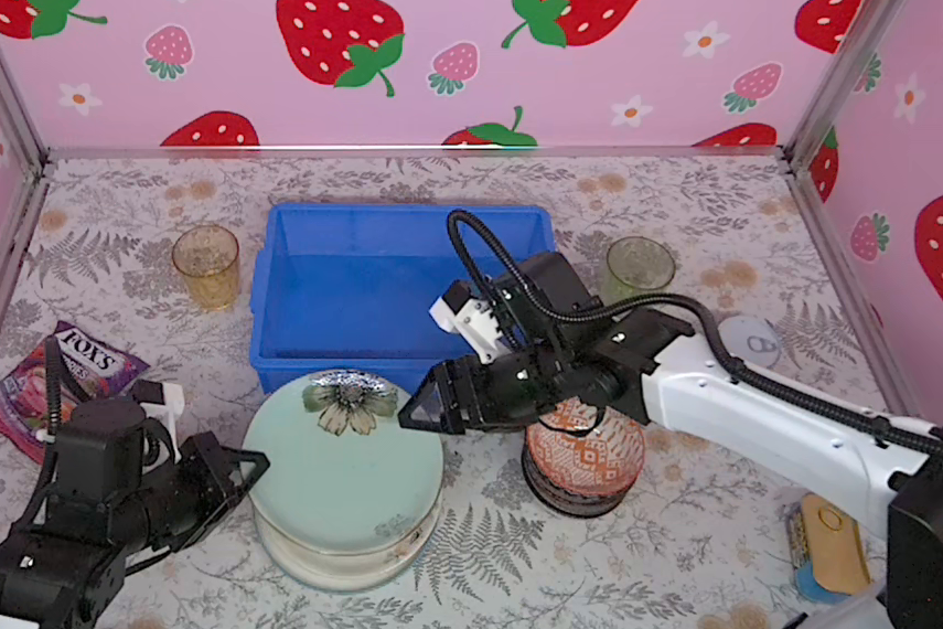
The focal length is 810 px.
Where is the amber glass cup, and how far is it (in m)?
(209, 270), 0.977 m
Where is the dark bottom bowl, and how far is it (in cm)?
(565, 502), 81.5 cm
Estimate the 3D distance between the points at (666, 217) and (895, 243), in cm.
28.7
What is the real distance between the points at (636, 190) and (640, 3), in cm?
27.3
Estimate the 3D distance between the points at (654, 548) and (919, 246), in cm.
52.2
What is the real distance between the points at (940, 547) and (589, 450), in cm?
43.7
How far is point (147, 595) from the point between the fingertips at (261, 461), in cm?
20.6
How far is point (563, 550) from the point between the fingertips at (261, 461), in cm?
34.4
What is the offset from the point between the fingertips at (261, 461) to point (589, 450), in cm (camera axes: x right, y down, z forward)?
33.8, 0.8, 6.7
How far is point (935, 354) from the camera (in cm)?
97.3
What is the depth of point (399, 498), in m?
0.77
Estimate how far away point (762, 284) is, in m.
1.09
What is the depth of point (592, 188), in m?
1.20
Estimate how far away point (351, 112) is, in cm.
121.8
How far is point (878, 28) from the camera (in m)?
1.07
